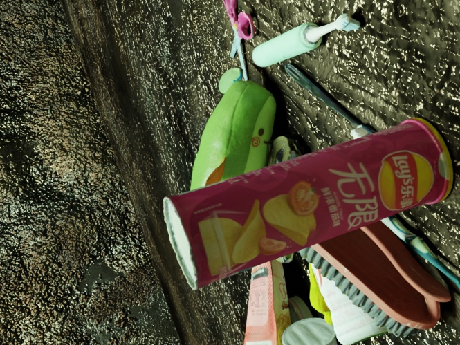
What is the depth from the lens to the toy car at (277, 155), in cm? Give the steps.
Edge pixels: (288, 138), (280, 262)
True size parallel to the image plane ~ 14.9 cm
Size in the image = sqrt((288 - 280)**2 + (262 - 138)**2) = 124 px
Focal length ~ 630 px
Depth = focal length * true size / size in the image = 630 * 14.9 / 124 = 75.7 cm
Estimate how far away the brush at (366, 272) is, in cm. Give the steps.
Edge pixels: (338, 236), (434, 326)
True size parallel to the image plane ~ 11.7 cm
Size in the image = sqrt((434 - 338)**2 + (326 - 236)**2) = 132 px
Depth = focal length * true size / size in the image = 630 * 11.7 / 132 = 55.8 cm
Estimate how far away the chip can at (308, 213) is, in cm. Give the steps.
Edge pixels: (171, 244), (447, 146)
True size parallel to the image plane ~ 22.0 cm
Size in the image = sqrt((447 - 171)**2 + (244 - 146)**2) = 293 px
Depth = focal length * true size / size in the image = 630 * 22.0 / 293 = 47.3 cm
